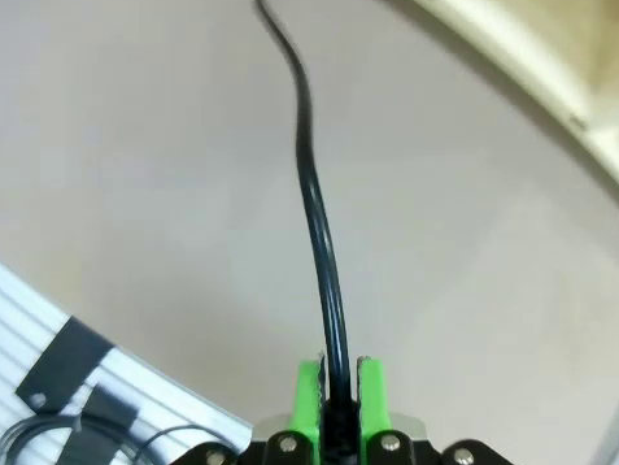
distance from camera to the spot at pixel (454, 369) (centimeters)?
Approximately 41.7 cm.
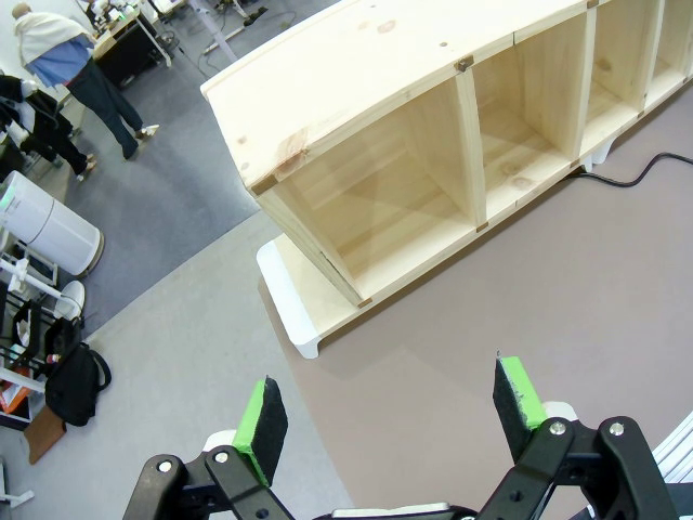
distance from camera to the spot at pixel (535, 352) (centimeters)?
Approximately 47.4 cm.
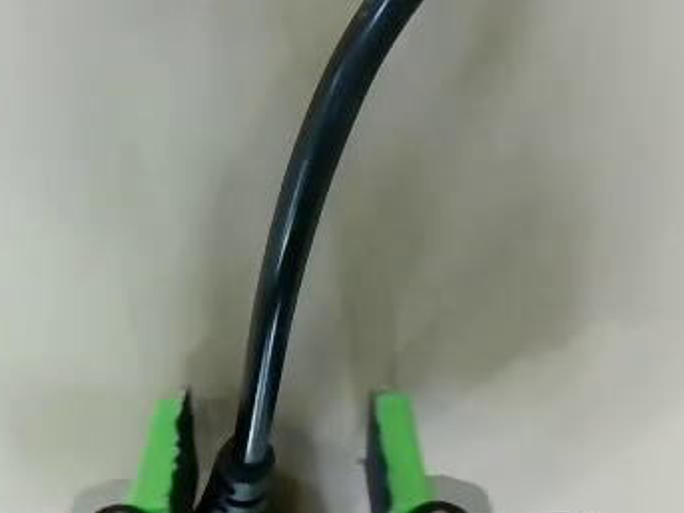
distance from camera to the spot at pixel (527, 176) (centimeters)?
Approximately 14.7 cm.
